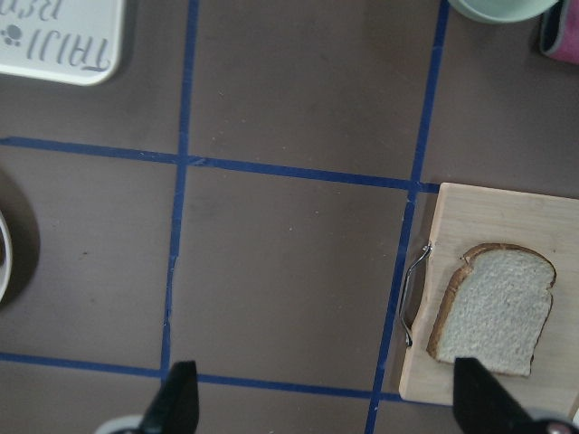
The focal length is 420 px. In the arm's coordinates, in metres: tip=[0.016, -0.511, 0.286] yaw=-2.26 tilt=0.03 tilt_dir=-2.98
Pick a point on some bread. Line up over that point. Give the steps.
Bread: pixel (495, 306)
Going straight down, the gripper lands at: (299, 242)
Offset right in the picture: about 0.193 m
Offset up in the picture: about -0.068 m
Picture right, in the arm's axes = (cos(yaw), sin(yaw)) = (cos(-2.26), sin(-2.26)) = (-0.636, -0.772)
Picture up, in the arm's axes = (-sin(yaw), cos(yaw)) = (0.772, -0.636)
Move = offset right * picture right + offset up * picture up = 0.193 * (-0.636, -0.772) + (-0.068) * (0.772, -0.636) = (-0.175, -0.106) m
Target = tip + move = (0.016, -0.511) + (-0.175, -0.106) = (-0.159, -0.617) m
Length of the move = sqrt((-0.175)^2 + (-0.106)^2) = 0.205 m
Lined up to begin with (within 0.02 m)? 0.205 >= 0.02, so no
